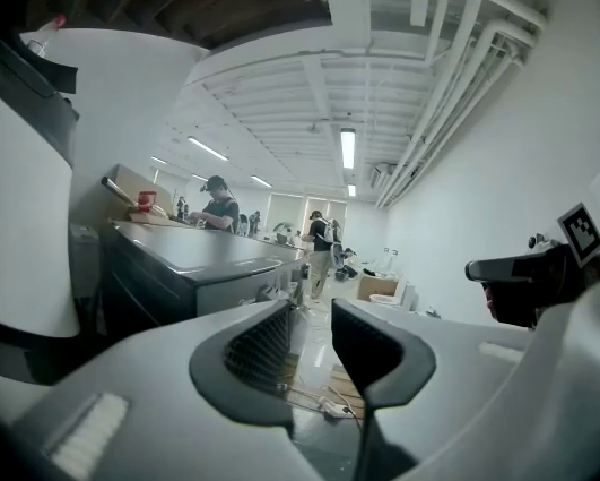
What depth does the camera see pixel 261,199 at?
Around 4.66 meters.
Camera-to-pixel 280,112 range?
Around 2.18 meters.
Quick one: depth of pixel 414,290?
Around 2.13 meters.
